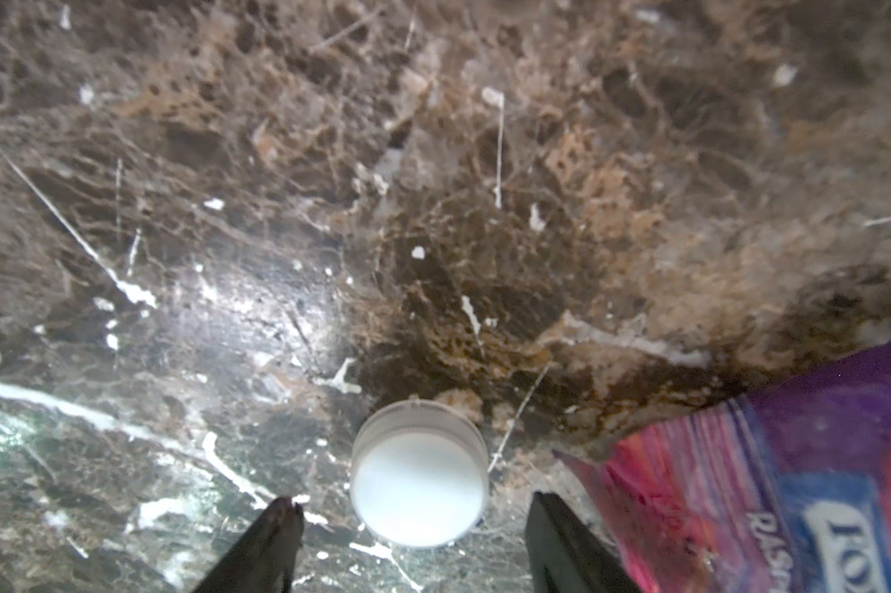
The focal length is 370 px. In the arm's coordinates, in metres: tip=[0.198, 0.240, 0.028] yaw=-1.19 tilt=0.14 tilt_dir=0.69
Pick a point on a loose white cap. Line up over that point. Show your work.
Loose white cap: pixel (418, 479)
Spot straight below the gripper: (420, 484)
Error right in the image ≈ 0.000 m
Error up in the image ≈ 0.002 m
Image right, in the arm's axes = (cos(yaw), sin(yaw)) = (cos(-1.19), sin(-1.19)) = (0.372, -0.928)
Image up, in the arm's axes = (-sin(yaw), cos(yaw)) = (0.928, 0.372)
Move = error right · image right + error up · image up = 0.000 · (0.372, -0.928) + 0.002 · (0.928, 0.372) = (0.002, 0.001) m
Target = tip + move = (0.198, 0.240) + (0.002, 0.001) = (0.200, 0.241) m
Distance to move = √(0.002² + 0.001²) = 0.002 m
Lined up to begin with (within 0.02 m)? 0.002 < 0.02, so yes
